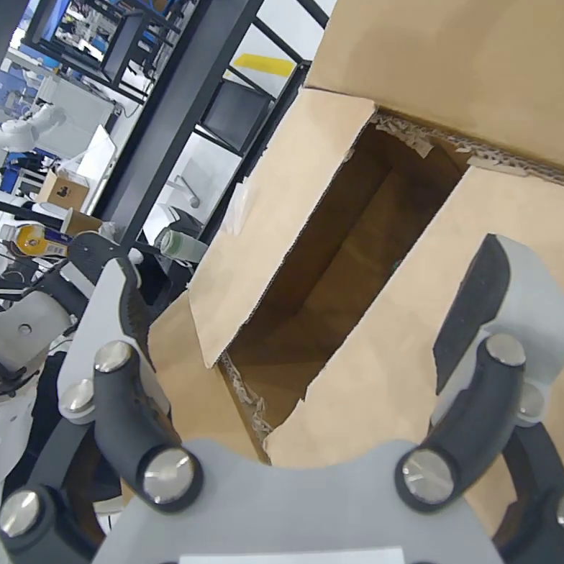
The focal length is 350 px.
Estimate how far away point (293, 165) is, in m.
0.284
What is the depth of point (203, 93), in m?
0.674
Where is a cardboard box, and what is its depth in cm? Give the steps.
Position in the image: (65, 188)
Edge pixels: (58, 205), (71, 172)
Apparent size = √((71 − 58)² + (205 − 172)²) = 35 px
Actual size ≈ 14.4 cm
Distance from the camera = focal length × actual size / apparent size = 350 × 14.4 / 35 = 144.0 cm
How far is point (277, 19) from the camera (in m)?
2.217
